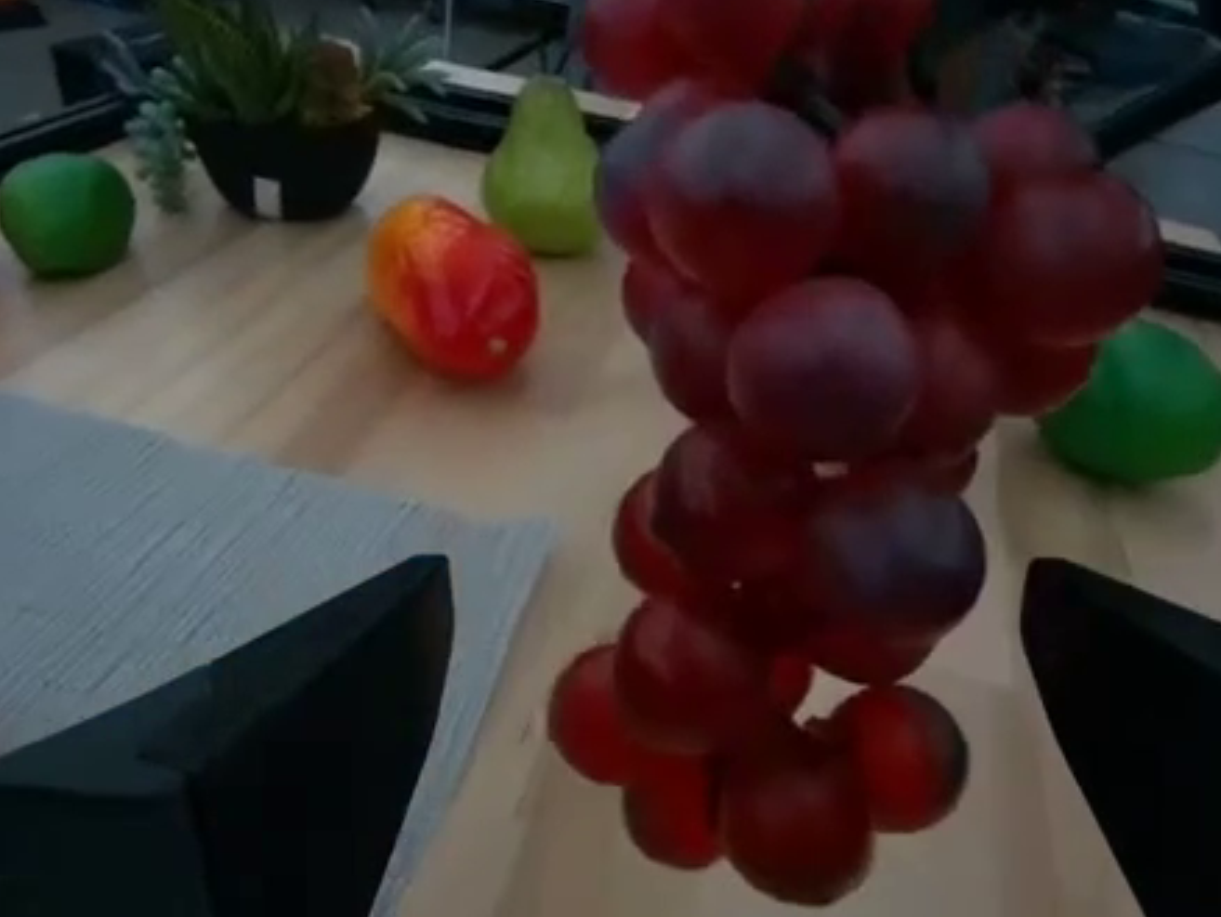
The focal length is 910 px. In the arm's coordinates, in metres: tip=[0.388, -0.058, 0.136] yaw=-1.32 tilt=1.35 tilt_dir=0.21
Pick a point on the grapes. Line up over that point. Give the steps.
Grapes: at (832, 383)
Where the gripper would land: (752, 605)
Offset right in the image ≈ 0.000 m
Offset up in the image ≈ -0.003 m
Image right, in the arm's axes = (cos(yaw), sin(yaw)) = (cos(-1.32), sin(-1.32)) = (0.248, -0.969)
Image up, in the arm's axes = (-sin(yaw), cos(yaw)) = (0.969, 0.248)
Move = offset right × image right + offset up × image up = 0.000 × (0.248, -0.969) + (-0.003) × (0.969, 0.248) = (-0.003, -0.001) m
New position = tip + move = (0.388, -0.058) + (-0.003, -0.001) = (0.385, -0.059) m
Length of the move = √((-0.003)² + (-0.001)²) = 0.003 m
Already lined up (within 0.02 m)? 0.003 < 0.02, so yes
